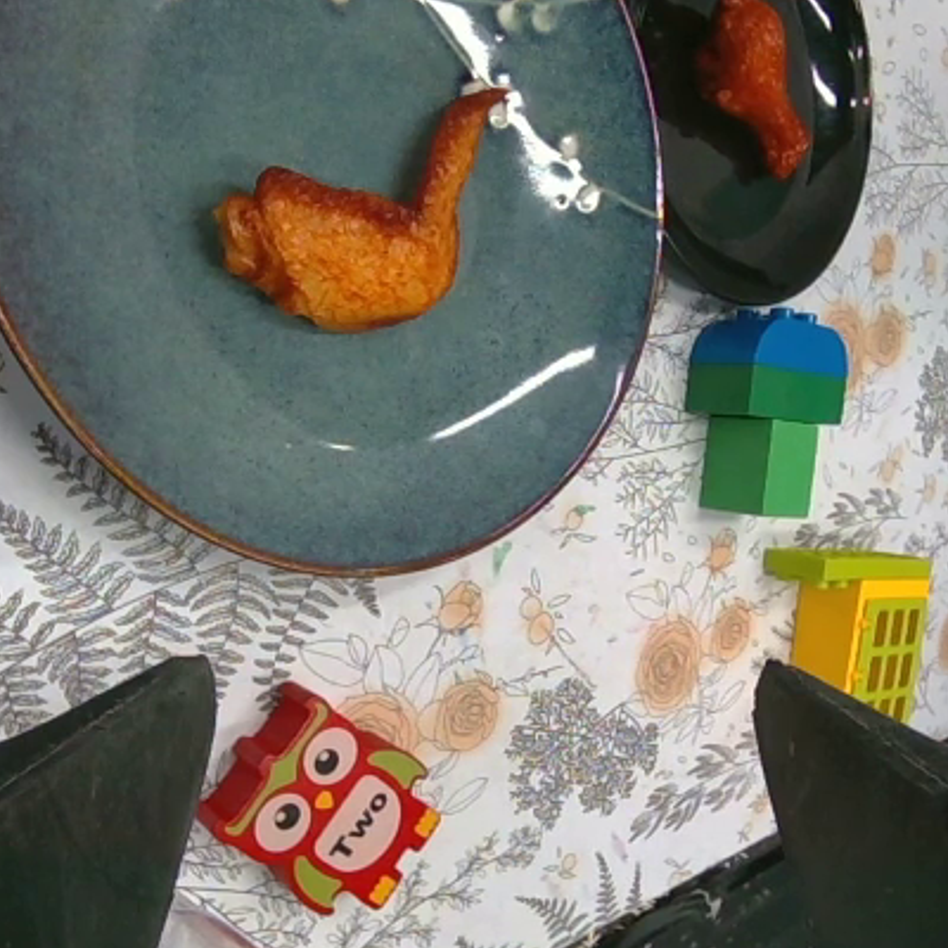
Operator: Which half of the photo, right or left, would you crop off to get rid of the part of the blue plate at pixel (103, 117)?
Robot: left
Operator: If only the gripper can be moved, which way, right or left, should it go in the camera image to line up with the owl block at pixel (314, 799)?
Robot: left
Operator: If the camera had to face away from the blue-and-green block at pixel (761, 460), which way would it rotate, left or right?
Robot: left
